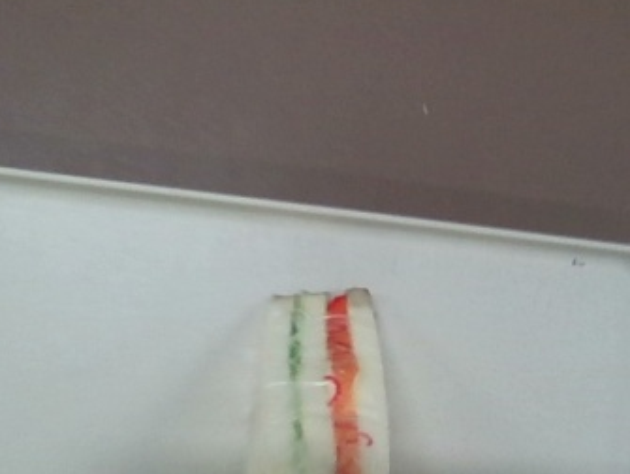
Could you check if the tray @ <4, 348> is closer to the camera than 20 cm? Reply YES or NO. NO
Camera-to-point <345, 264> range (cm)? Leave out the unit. 34.9
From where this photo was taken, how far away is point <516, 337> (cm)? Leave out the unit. 35.1
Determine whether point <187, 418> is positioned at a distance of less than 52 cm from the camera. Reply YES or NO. YES
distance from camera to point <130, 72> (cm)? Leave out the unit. 35.5
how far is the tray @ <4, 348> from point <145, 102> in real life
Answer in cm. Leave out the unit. 12.9
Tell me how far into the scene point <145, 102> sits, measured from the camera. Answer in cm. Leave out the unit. 35.4
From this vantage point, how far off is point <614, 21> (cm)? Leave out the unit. 37.9
